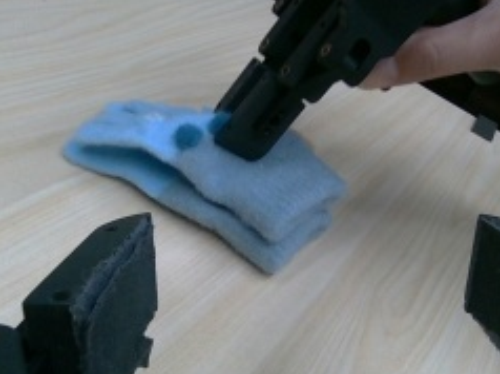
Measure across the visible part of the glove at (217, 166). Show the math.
Actual size ≈ 13.0 cm
Opposite edges: (110, 105), (325, 228)
Size in the image = √((325 − 110)² + (228 − 105)²) = 248 px
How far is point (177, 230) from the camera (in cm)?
21.3
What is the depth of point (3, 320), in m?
0.156
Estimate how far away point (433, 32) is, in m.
0.179
